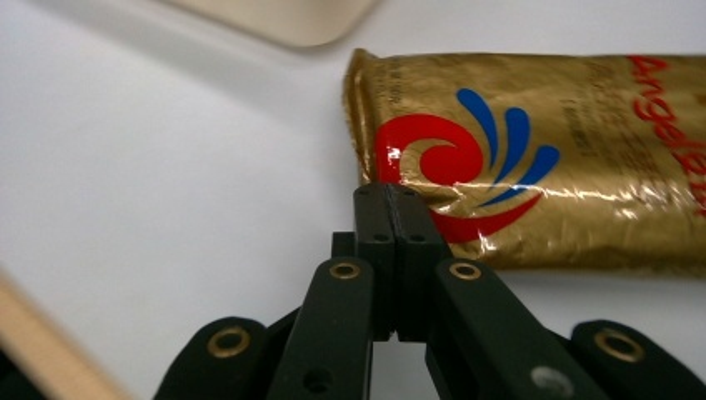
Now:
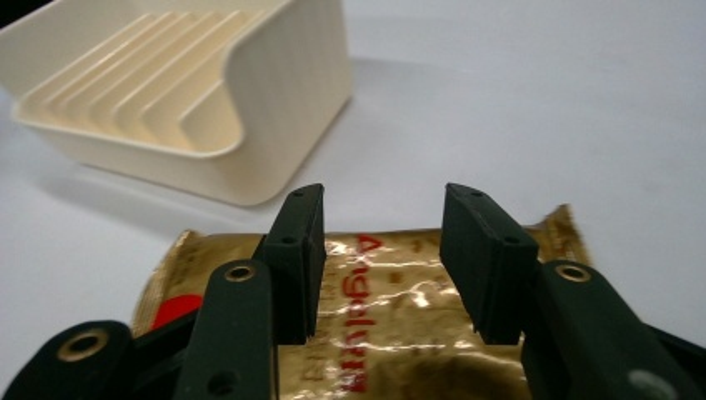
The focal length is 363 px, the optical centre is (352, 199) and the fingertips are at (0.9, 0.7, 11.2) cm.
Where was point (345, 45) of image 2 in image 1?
out of view
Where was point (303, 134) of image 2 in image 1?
out of view
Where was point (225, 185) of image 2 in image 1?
[280, 12]
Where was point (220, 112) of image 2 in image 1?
out of view
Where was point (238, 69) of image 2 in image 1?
out of view
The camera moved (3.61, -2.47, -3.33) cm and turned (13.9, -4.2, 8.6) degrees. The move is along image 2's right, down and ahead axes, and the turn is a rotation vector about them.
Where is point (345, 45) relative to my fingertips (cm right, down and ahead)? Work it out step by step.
Same point in image 1: out of view, so can't triangulate
Estimated depth ≈ 23.0 cm
Right of the camera = (x - centre x) · depth / focal length = (345 - 352) · 23.0 / 363 = -0.4 cm
Down from the camera = (y - centre y) · depth / focal length = (45 - 199) · 23.0 / 363 = -9.8 cm
Offset = (right, down, depth) - fingertips = (-0.4, -9.8, 23.0) - (0.9, 0.7, 11.2) = (-1.3, -10.5, 11.8) cm
Between the fingers? no
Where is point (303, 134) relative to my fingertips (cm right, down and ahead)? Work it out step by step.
Same point in image 1: out of view, so can't triangulate
Estimated depth ≈ 21.4 cm
Right of the camera = (x - centre x) · depth / focal length = (303 - 352) · 21.4 / 363 = -2.9 cm
Down from the camera = (y - centre y) · depth / focal length = (134 - 199) · 21.4 / 363 = -3.8 cm
Offset = (right, down, depth) - fingertips = (-2.9, -3.8, 21.4) - (0.9, 0.7, 11.2) = (-3.8, -4.5, 10.2) cm
Between the fingers? no
